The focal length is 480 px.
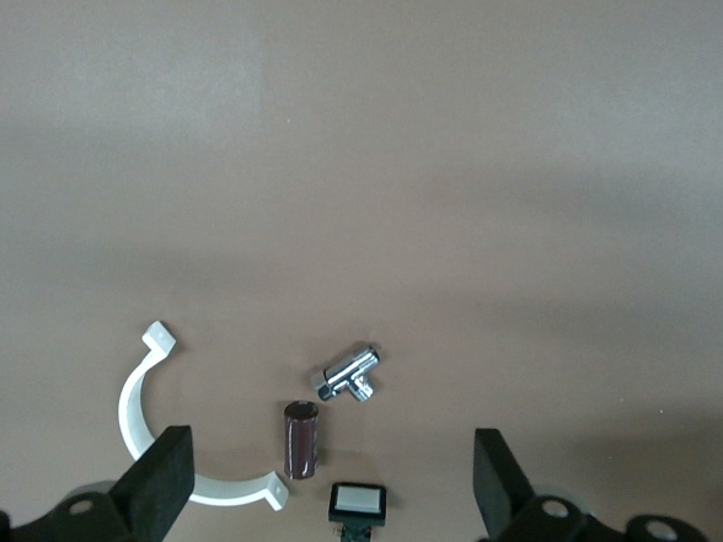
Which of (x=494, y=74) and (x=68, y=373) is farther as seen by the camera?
(x=68, y=373)

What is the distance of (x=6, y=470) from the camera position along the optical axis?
0.459 m

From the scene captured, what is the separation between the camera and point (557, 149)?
348 millimetres

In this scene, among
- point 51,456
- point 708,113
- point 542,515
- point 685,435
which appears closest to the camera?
point 542,515

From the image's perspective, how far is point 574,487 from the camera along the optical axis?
1.400ft

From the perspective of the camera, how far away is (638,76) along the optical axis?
0.331 metres

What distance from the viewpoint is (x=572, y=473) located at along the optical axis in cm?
42.3

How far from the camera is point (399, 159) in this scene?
1.171 ft

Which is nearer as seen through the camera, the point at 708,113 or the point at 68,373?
the point at 708,113

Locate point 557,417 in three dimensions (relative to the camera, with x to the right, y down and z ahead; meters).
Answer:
(0.169, 0.126, 0.408)

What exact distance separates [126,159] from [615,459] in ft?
1.582

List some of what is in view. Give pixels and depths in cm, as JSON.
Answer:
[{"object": "white clip", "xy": [139, 430], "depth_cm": 42.5}, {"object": "brown cylinder", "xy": [300, 439], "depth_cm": 40.1}, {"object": "chrome fitting", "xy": [349, 375], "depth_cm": 38.8}, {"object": "black switch", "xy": [359, 506], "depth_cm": 41.4}]

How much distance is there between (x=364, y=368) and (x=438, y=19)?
0.265m

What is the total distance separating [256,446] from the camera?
435mm

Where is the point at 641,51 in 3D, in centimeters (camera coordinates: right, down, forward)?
(19.3, -15.2, 32.7)

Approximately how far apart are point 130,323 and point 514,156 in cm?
34.2

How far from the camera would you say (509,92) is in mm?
339

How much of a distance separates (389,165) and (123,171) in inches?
8.17
